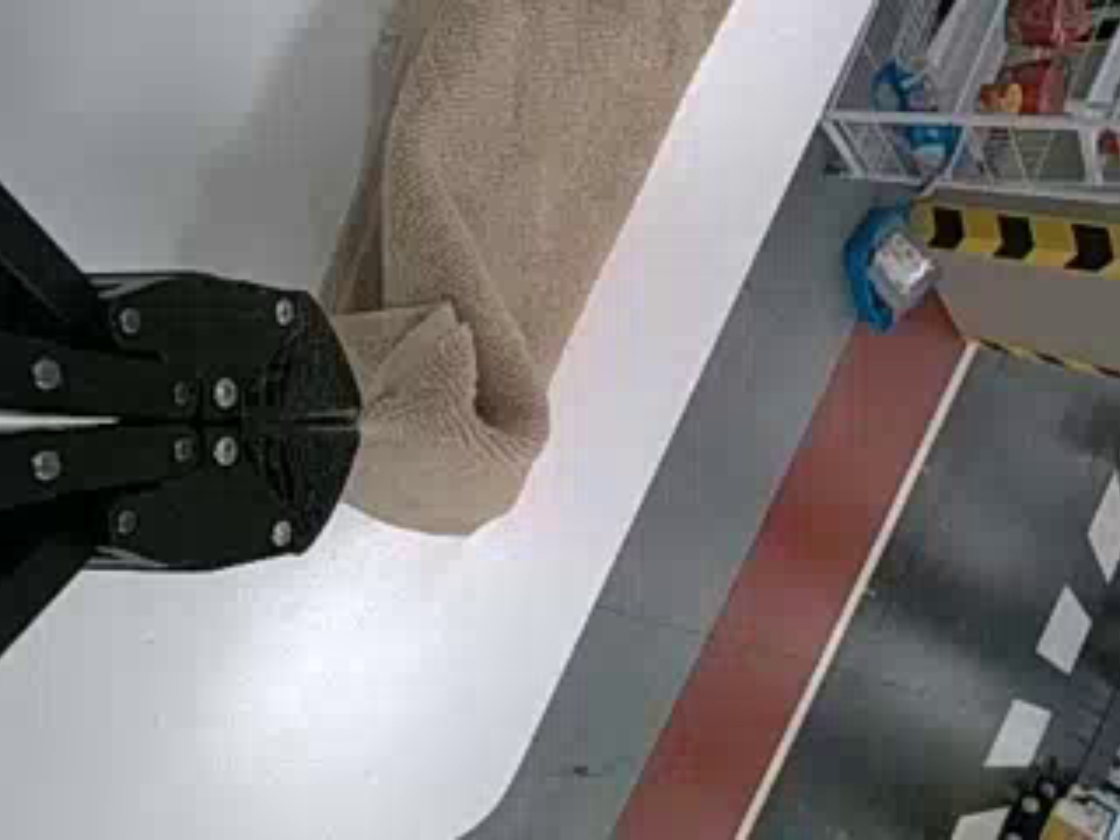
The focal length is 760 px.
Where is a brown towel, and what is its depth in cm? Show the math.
Pixel: (537, 82)
Edges: (366, 180), (592, 275)
Span in pixels = √((592 - 366)² + (275 - 180)²) = 245 px
Real span ≈ 9.3 cm
Distance = focal length × real span / span in pixels = 760 × 9.3 / 245 = 28.8 cm
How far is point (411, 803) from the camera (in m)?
0.37
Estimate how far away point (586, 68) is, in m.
0.29
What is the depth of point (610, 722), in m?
1.92
